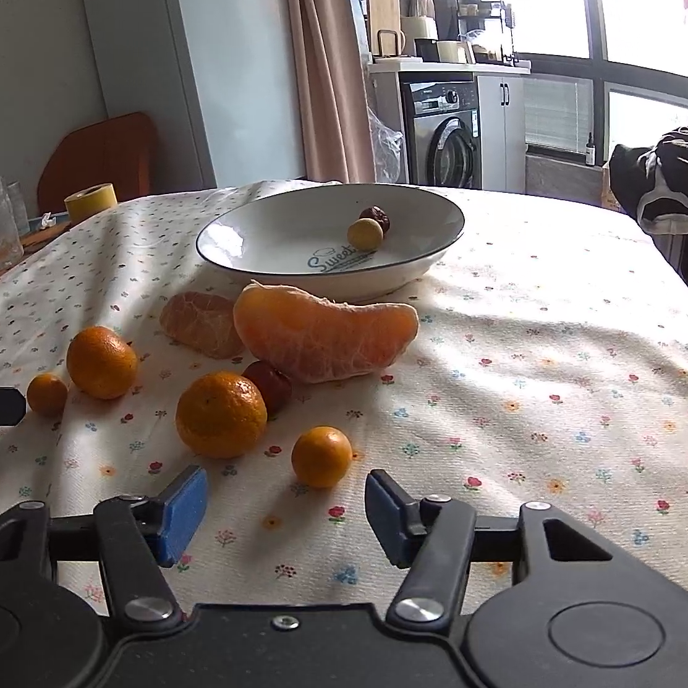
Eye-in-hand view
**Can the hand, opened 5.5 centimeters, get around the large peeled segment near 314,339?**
Yep.

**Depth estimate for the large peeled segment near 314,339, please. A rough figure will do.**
23 centimeters.

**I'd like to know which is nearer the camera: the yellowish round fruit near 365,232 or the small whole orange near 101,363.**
The small whole orange.

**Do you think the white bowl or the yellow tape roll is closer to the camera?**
The white bowl.

